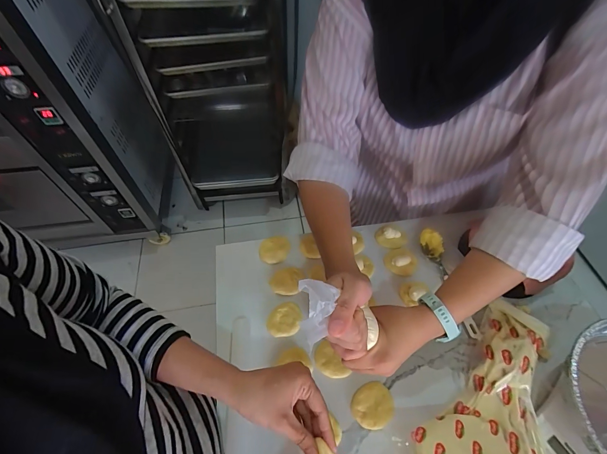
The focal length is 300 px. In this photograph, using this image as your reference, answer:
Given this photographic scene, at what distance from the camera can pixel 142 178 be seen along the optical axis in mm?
1233

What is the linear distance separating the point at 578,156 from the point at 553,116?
5.6cm

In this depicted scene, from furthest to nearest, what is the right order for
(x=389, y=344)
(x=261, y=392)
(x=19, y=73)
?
1. (x=19, y=73)
2. (x=389, y=344)
3. (x=261, y=392)

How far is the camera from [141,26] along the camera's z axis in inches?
33.00

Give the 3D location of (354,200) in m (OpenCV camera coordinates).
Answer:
(0.113, -0.058, 0.651)

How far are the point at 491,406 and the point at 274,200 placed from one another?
1.305 meters

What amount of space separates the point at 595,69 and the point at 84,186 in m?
1.293

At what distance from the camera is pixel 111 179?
104.2 cm

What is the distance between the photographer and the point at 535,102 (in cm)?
35.9

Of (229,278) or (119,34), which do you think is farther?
(119,34)

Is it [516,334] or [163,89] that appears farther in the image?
[163,89]

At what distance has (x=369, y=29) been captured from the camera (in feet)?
1.336

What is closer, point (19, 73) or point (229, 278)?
point (229, 278)

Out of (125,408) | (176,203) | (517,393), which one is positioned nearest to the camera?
(125,408)

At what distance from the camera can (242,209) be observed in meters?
1.569

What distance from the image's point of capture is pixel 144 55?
35.99 inches

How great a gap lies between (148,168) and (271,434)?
115.3 cm

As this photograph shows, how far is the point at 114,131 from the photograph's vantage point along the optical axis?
1.040m

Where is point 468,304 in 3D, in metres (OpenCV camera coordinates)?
(0.191, 0.090, 0.342)

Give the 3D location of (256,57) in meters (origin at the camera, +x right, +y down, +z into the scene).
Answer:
(-0.150, -0.538, 0.940)

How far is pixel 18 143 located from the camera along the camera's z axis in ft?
2.868

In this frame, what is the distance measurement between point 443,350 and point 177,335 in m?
0.369

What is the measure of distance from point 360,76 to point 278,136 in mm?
840
